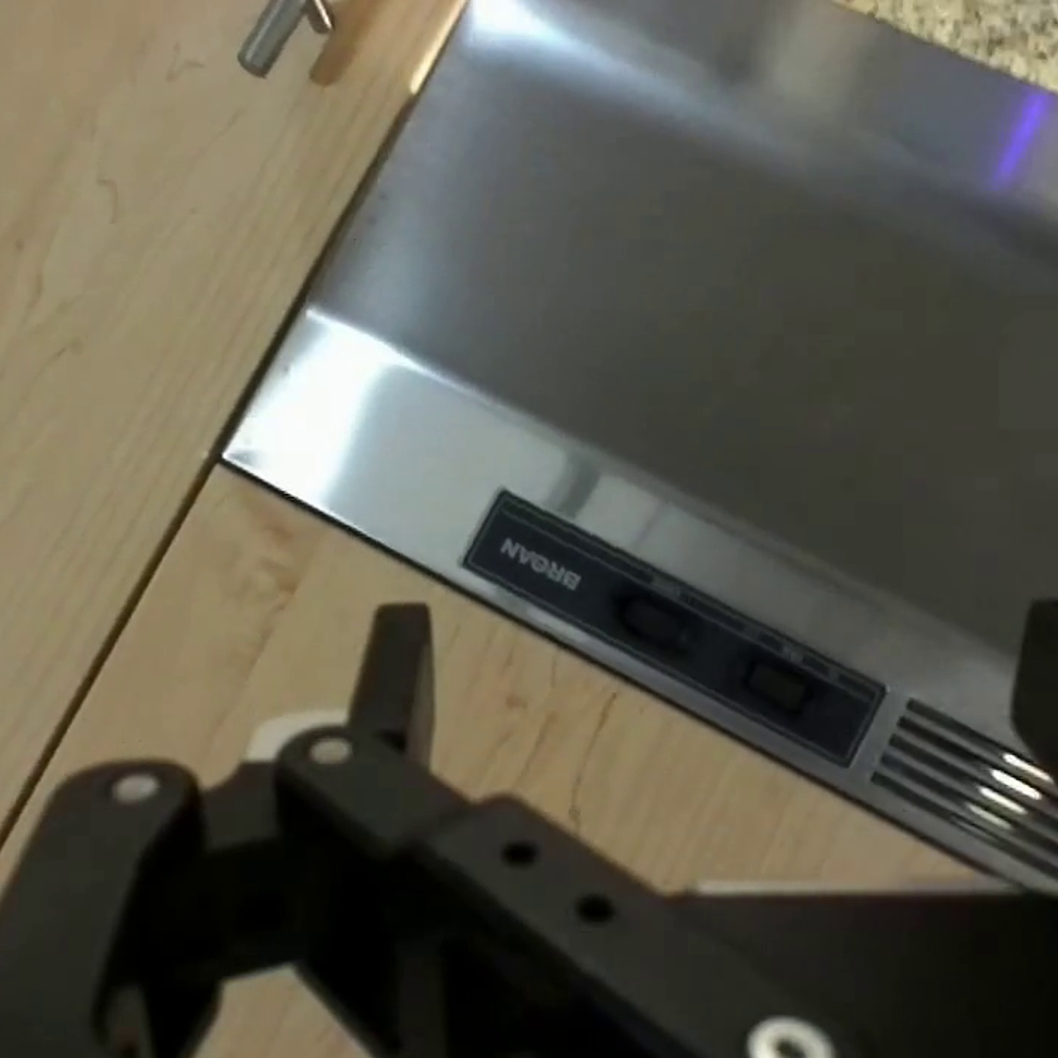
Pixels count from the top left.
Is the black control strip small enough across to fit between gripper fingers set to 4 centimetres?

yes

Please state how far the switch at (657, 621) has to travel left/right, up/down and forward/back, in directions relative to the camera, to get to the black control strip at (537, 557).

left by 4.0 centimetres, up by 2.1 centimetres and forward by 1.0 centimetres

